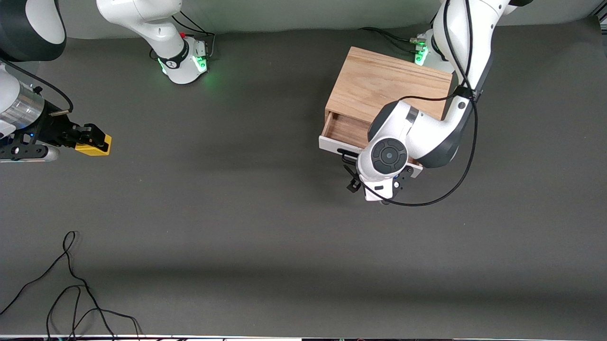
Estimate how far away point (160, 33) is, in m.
1.05
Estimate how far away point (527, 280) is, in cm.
95.0
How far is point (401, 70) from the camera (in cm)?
99.1
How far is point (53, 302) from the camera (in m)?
0.99
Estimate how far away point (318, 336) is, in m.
0.93
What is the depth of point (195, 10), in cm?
126.4
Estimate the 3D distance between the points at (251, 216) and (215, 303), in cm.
29.4
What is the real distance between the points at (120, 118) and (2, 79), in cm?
76.6
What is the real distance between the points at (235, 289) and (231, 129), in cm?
58.0
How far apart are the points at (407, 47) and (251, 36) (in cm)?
66.1
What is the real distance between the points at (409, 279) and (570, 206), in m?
0.60
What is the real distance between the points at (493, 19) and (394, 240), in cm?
68.0
